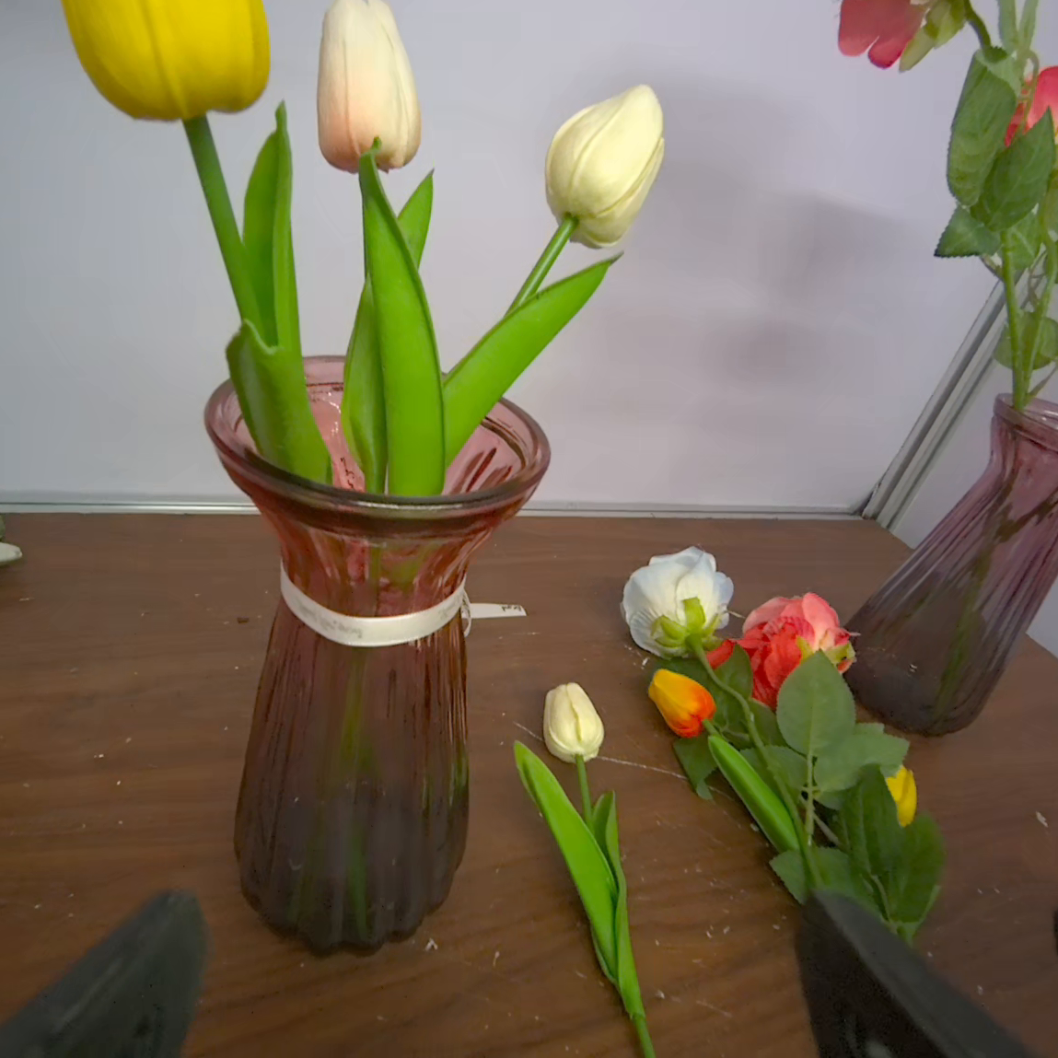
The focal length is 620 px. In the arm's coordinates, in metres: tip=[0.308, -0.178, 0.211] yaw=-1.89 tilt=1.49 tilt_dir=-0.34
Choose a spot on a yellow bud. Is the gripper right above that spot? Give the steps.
Yellow bud: pixel (169, 31)
Going straight down, the gripper lands: below the picture
Error right in the picture ≈ -0.074 m
Error up in the picture ≈ 0.077 m
Picture right, in the arm's axes = (cos(yaw), sin(yaw)) = (cos(-1.89), sin(-1.89)) = (-0.314, -0.949)
Picture up, in the arm's axes = (-sin(yaw), cos(yaw)) = (0.949, -0.314)
Move = error right × picture right + error up × picture up = -0.074 × (-0.314, -0.949) + 0.077 × (0.949, -0.314) = (0.096, 0.046) m
New position = tip + move = (0.308, -0.178) + (0.096, 0.046) = (0.404, -0.132) m
Distance to move = √(0.096² + 0.046²) = 0.106 m
Lined up (within 0.02 m)? 0.106 ≥ 0.02, so no
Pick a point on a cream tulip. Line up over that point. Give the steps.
Cream tulip: pixel (366, 70)
Going straight down, the gripper lands: below the picture
Error right in the picture ≈ -0.059 m
Error up in the picture ≈ 0.179 m
Picture right, in the arm's axes = (cos(yaw), sin(yaw)) = (cos(-1.89), sin(-1.89)) = (-0.314, -0.949)
Picture up, in the arm's axes = (-sin(yaw), cos(yaw)) = (0.949, -0.314)
Move = error right × picture right + error up × picture up = -0.059 × (-0.314, -0.949) + 0.179 × (0.949, -0.314) = (0.188, 0.000) m
New position = tip + move = (0.308, -0.178) + (0.188, 0.000) = (0.496, -0.178) m
Distance to move = √(0.188² + 0.000²) = 0.188 m
Lined up before the move (within 0.02 m)? 0.188 ≥ 0.02, so no
